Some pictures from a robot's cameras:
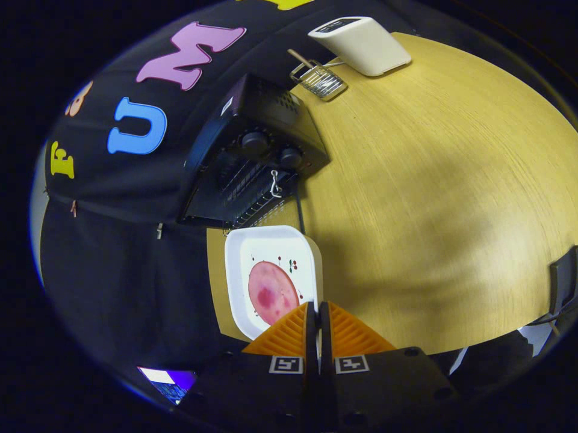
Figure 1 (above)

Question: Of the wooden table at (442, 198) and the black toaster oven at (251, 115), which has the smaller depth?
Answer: wooden table

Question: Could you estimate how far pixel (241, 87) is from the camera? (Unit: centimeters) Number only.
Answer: 26.0

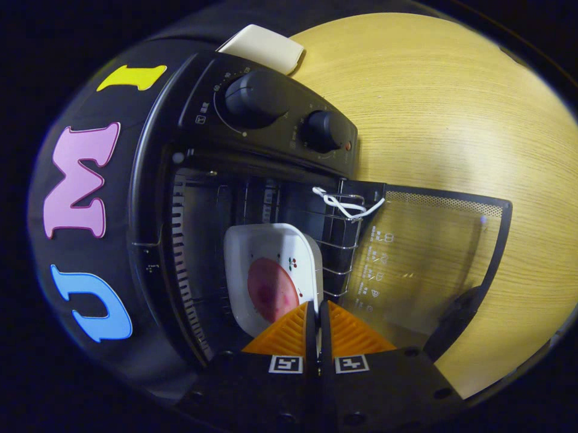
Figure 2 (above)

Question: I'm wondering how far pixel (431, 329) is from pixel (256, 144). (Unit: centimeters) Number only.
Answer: 26.0

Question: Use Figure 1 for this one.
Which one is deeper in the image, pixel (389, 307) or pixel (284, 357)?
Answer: pixel (389, 307)

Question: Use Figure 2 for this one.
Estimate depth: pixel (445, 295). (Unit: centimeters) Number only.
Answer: 13.7

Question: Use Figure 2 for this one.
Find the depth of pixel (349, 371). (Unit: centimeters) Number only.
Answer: 5.0

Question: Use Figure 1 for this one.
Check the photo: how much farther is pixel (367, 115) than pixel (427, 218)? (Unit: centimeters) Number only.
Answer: 9.0

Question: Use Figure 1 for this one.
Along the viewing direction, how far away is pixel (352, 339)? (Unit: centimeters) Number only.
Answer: 8.2

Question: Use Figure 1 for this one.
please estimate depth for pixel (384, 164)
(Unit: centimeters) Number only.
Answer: 25.6

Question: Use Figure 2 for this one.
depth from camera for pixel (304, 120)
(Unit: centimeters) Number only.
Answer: 12.6

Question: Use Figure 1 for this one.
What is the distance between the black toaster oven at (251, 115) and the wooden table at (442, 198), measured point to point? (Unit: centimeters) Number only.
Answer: 26.9

